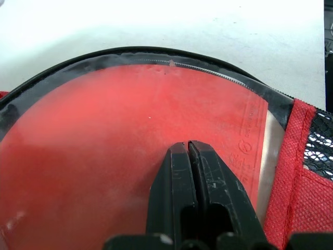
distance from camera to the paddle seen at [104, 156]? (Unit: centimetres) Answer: 10.5 centimetres
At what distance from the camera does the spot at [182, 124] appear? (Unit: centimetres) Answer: 11.6 centimetres
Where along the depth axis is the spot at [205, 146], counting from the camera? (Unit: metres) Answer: 0.090 metres
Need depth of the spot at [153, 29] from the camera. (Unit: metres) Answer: 0.202 metres
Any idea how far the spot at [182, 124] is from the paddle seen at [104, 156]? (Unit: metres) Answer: 0.046 metres
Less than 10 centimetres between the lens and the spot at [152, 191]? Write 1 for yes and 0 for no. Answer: 1
